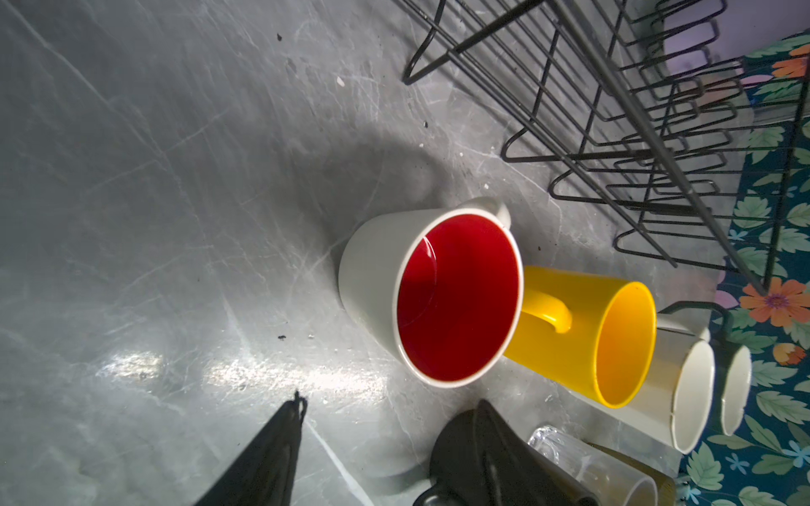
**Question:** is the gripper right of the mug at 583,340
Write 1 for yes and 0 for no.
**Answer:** 0

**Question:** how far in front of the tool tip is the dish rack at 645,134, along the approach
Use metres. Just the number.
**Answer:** 0.084

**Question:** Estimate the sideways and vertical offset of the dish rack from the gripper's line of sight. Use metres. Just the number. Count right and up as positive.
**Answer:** [+0.127, +0.076]

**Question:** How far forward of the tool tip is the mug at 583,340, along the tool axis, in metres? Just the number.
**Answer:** 0.070

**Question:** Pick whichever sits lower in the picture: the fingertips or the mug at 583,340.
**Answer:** the fingertips

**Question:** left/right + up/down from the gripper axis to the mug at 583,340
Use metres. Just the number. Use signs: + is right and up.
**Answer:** [+0.121, -0.033]

